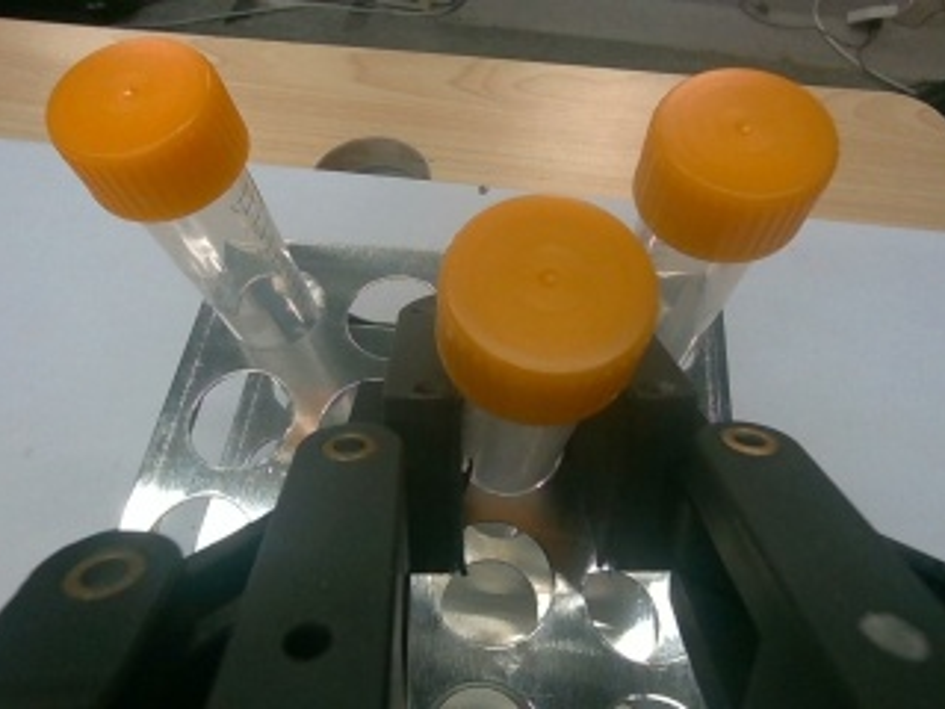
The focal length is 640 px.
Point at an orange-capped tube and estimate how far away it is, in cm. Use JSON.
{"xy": [739, 155], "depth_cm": 7.1}
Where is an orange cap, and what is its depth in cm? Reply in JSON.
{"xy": [146, 125], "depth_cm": 7.2}
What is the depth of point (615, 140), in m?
0.28
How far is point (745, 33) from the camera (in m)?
1.41
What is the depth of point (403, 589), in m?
0.06
